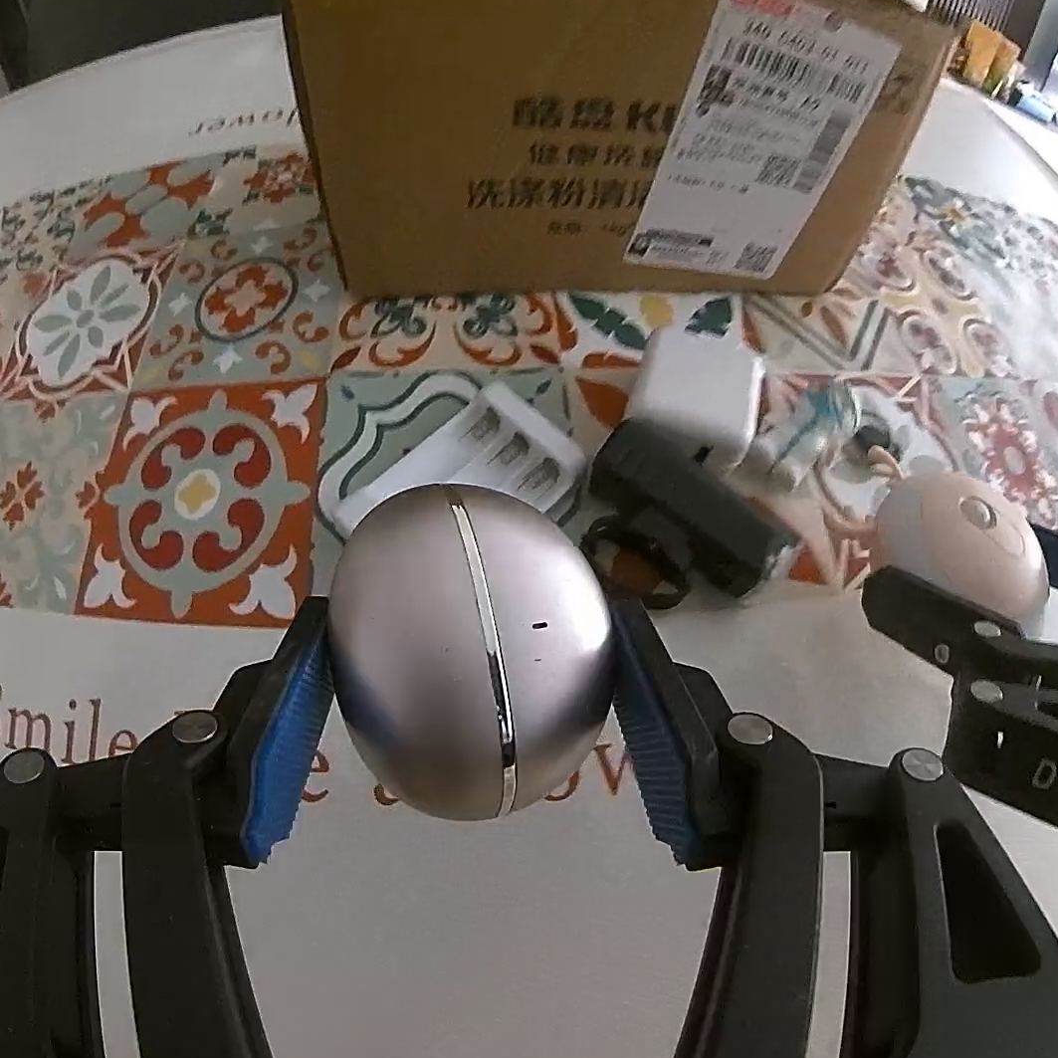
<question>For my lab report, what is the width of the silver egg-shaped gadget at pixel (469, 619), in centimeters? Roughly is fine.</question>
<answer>5cm</answer>
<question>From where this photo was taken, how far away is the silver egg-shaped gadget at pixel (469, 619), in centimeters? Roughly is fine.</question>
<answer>10cm</answer>
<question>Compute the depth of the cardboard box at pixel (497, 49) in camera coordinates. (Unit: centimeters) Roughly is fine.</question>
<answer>16cm</answer>
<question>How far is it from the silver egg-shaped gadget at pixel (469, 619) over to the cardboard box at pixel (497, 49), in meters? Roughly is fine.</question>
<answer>0.16m</answer>
